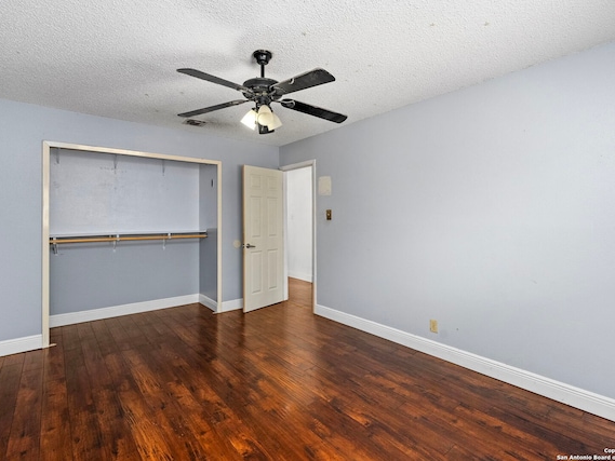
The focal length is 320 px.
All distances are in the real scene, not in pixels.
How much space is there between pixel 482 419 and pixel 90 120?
14.9 feet

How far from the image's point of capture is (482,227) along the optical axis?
2.77 metres

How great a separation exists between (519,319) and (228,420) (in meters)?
2.29

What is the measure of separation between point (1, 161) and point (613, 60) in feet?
16.4

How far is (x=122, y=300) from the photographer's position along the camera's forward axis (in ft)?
14.4

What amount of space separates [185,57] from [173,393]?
97.2 inches

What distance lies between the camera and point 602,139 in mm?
2164

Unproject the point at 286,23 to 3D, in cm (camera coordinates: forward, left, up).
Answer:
(191, 12, 122)

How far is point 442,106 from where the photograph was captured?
9.90 feet

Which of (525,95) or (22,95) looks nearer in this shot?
(525,95)

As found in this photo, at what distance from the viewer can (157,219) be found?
15.2ft

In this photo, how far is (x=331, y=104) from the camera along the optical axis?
3.25m

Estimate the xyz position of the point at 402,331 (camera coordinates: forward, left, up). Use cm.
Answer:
(339, -99, -106)

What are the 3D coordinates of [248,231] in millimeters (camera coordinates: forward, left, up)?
(4459, 820, -14)

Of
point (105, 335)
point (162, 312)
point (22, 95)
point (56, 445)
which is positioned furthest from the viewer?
point (162, 312)

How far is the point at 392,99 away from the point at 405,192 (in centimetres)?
92

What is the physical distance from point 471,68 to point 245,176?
113 inches

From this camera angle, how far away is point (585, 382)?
88.6 inches

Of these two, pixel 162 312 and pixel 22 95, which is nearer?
pixel 22 95

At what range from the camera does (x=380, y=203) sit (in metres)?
3.59

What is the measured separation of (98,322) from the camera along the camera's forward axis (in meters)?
4.07

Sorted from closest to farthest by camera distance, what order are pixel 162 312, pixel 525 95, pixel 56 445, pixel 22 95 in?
pixel 56 445 → pixel 525 95 → pixel 22 95 → pixel 162 312

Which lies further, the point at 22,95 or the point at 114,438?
the point at 22,95
